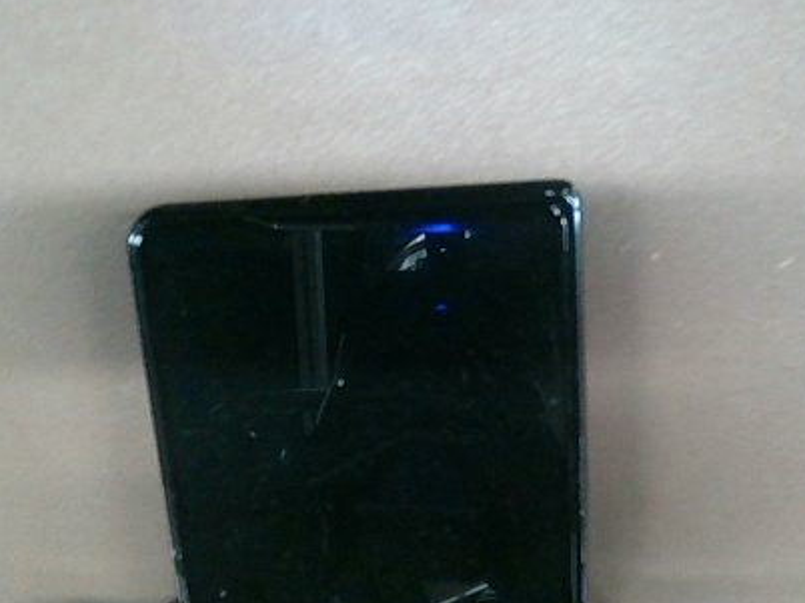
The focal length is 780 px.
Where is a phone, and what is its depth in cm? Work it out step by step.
Pixel: (359, 413)
Endpoints: (171, 526), (583, 504)
Size in the image = √((583 − 171)² + (526 − 504)²) = 413 px
True size ≈ 6.9 cm
Depth = focal length × true size ÷ size in the image = 780 × 6.9 ÷ 413 = 13.0 cm
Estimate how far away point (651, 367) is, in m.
0.136
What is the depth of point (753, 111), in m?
0.125
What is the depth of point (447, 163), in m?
0.128
